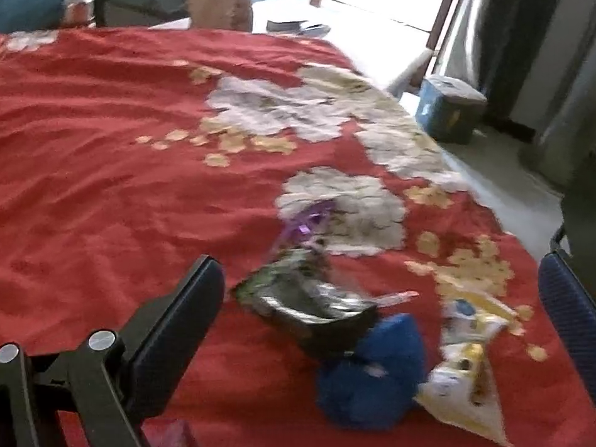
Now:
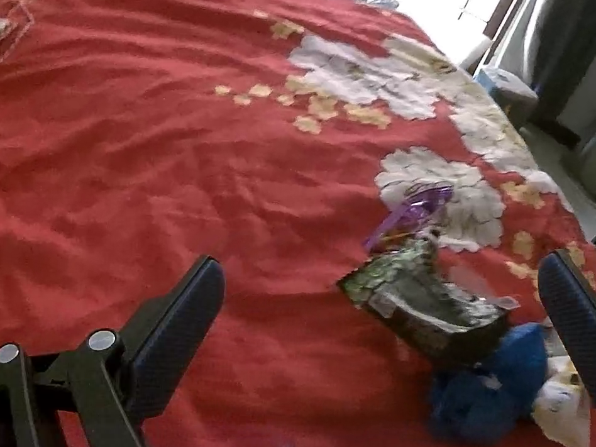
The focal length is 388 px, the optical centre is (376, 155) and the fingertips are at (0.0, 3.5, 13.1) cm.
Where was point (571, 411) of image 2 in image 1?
[463, 395]
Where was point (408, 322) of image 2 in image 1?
[282, 318]
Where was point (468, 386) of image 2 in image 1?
[351, 375]
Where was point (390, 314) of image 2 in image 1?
[268, 313]
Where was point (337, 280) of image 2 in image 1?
[231, 289]
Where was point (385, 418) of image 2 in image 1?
[281, 405]
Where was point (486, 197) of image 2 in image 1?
[386, 204]
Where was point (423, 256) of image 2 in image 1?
[299, 262]
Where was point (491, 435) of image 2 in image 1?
[382, 419]
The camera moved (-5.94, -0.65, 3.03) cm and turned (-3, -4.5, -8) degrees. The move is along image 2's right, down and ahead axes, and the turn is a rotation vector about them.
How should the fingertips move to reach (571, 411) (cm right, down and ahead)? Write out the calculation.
Same point in image 1: (463, 395)
Lens distortion: too large to triangulate
Depth ≈ 15.3 cm
Right of the camera ≈ 10.4 cm
Down from the camera ≈ 13.6 cm
From the fingertips = (right, down, depth) - fingertips = (10.4, 13.6, 15.3) - (0.0, 3.5, 13.1) = (10.4, 10.1, 2.2) cm
Between the fingers? no
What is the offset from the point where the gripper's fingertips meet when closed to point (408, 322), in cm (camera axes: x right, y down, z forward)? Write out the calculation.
Same point in image 1: (282, 318)
Lens distortion: too large to triangulate
Depth ≈ 16.0 cm
Right of the camera ≈ 1.4 cm
Down from the camera ≈ 7.4 cm
From the fingertips = (right, down, depth) - fingertips = (1.4, 7.4, 16.0) - (0.0, 3.5, 13.1) = (1.4, 3.9, 2.9) cm
Between the fingers? no
